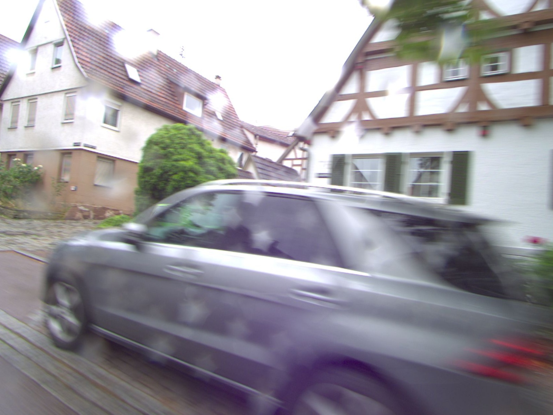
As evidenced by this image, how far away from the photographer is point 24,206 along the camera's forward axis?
45.6ft

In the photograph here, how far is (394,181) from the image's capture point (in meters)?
9.20

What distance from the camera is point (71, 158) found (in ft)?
51.7

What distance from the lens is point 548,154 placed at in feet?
25.4

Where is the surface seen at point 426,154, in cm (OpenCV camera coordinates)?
(397, -135, 906)

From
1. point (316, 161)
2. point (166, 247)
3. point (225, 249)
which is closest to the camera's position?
point (225, 249)

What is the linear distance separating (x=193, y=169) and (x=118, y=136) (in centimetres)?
713

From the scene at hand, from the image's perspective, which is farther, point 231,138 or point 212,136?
point 231,138

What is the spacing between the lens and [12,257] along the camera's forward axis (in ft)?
23.4

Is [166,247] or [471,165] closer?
[166,247]

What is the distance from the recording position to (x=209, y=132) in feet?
68.7

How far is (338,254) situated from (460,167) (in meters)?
7.81

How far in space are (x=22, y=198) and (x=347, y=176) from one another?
1421cm

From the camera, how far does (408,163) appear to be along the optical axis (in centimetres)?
919

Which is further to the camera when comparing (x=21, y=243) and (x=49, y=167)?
(x=49, y=167)

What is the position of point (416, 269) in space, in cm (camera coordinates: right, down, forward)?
(79, 34, 191)

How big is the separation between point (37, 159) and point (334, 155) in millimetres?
14903

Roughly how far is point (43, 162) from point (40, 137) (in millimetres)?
1226

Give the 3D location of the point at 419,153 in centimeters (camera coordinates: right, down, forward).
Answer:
(381, -138, 914)

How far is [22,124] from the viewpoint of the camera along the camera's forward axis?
17.5 metres

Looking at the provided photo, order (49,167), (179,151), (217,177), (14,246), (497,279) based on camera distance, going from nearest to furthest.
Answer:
(497,279)
(14,246)
(179,151)
(217,177)
(49,167)

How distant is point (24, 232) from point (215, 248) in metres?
11.2

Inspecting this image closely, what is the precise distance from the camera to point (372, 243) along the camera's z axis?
6.73 feet
